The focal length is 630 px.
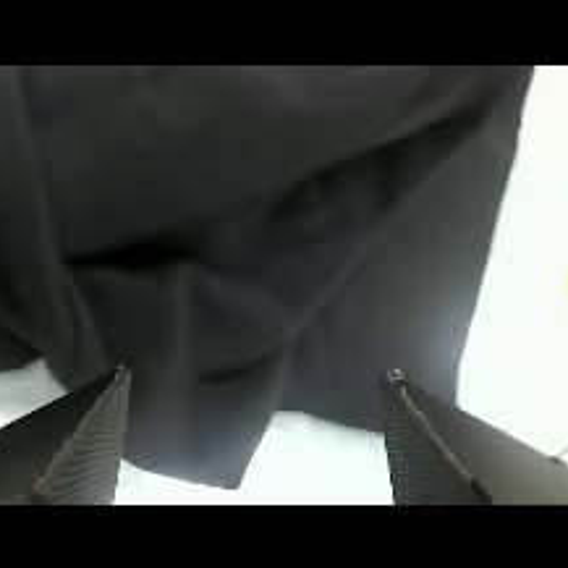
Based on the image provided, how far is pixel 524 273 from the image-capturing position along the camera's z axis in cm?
53.8

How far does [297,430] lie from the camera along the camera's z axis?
1.215 ft

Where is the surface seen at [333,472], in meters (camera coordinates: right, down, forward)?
(0.032, 0.120, 0.399)

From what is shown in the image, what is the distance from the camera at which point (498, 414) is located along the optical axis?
0.540 m

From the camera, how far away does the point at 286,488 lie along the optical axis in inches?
14.52

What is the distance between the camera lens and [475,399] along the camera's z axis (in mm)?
510

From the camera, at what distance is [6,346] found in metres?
0.250

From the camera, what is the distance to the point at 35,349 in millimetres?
258

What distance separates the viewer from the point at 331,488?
1.308 ft

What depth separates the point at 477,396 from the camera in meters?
0.513

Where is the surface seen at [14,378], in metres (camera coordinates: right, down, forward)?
(-0.111, 0.039, 0.254)

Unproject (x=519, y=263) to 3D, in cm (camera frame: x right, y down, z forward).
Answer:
(19.5, -1.7, 52.8)
